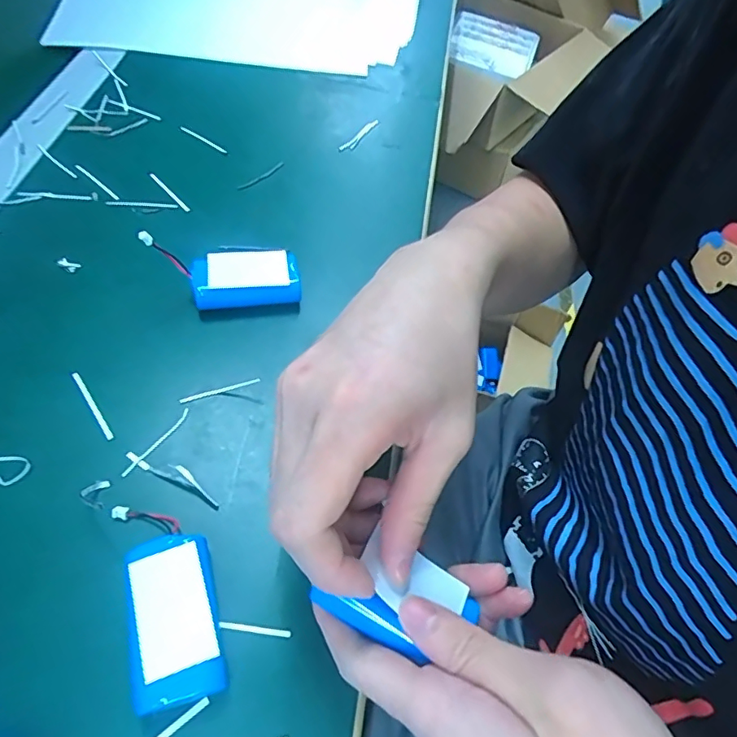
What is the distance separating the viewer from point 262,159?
1.447 ft

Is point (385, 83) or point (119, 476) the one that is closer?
point (119, 476)

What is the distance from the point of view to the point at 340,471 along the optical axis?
17.8 centimetres

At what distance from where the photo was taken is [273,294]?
13.84 inches

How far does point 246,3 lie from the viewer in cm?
78.7

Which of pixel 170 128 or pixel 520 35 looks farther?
pixel 520 35

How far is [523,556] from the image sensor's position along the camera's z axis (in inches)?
14.66

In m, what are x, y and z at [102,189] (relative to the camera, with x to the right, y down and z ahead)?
(-0.206, -0.138, 0.417)

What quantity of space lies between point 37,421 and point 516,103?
130.5cm

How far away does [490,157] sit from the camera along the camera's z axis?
1371mm

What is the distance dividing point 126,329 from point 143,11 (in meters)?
0.375

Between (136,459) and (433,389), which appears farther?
(136,459)

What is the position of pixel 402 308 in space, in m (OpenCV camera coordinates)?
(0.014, -0.024, 0.217)

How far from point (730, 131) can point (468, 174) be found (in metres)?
1.165

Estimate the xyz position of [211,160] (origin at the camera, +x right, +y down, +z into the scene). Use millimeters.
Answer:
(-128, -169, 436)

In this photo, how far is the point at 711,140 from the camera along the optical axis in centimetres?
23.2

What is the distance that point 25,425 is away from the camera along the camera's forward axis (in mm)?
300

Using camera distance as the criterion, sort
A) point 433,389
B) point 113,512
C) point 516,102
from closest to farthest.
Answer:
point 433,389
point 113,512
point 516,102

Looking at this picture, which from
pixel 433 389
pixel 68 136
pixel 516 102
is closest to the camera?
pixel 433 389

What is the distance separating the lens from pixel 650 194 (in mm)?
268

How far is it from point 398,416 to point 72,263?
0.947ft

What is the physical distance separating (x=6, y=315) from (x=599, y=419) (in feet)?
1.184

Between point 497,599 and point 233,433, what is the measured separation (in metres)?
0.165
